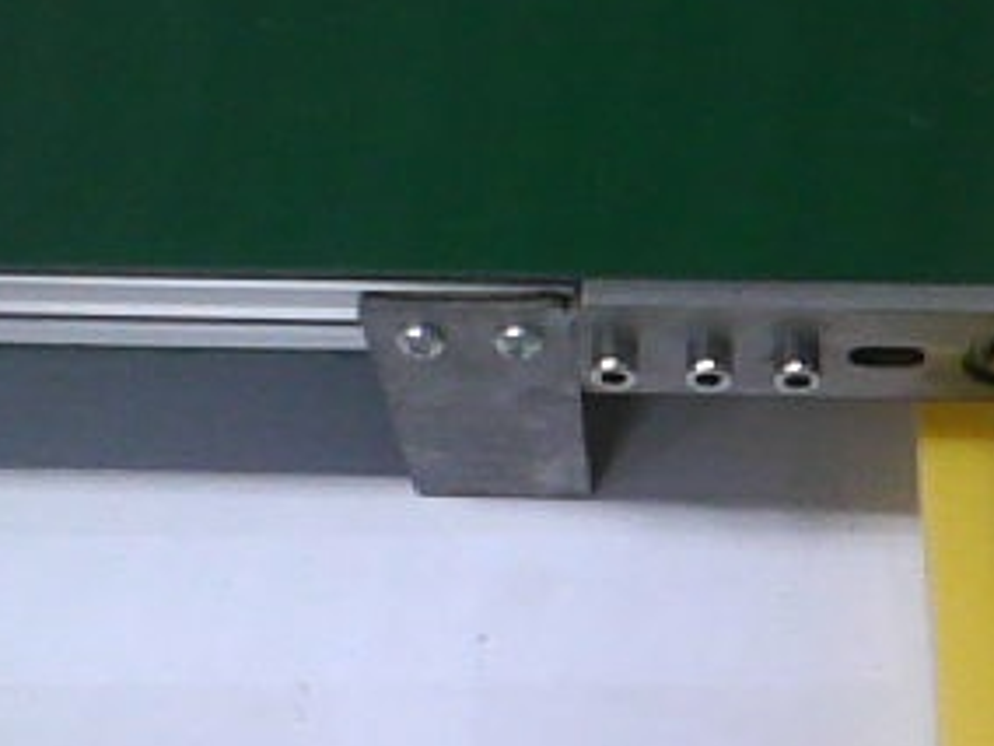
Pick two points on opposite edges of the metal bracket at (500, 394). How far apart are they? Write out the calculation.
Physical size: about 3.3 cm
Edge pixels: (386, 394), (579, 394)
Apparent size = 579 - 386 = 193 px
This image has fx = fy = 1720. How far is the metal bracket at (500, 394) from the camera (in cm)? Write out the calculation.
Distance from the camera = focal length * physical size / apparent size = 1720 * 3.3 / 193 = 29.4 cm
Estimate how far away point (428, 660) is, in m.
0.313
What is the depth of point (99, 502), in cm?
33.1
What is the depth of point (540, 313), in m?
0.267
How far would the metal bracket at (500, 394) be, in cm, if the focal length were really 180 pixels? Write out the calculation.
Distance from the camera = focal length * physical size / apparent size = 180 * 3.3 / 193 = 3.1 cm
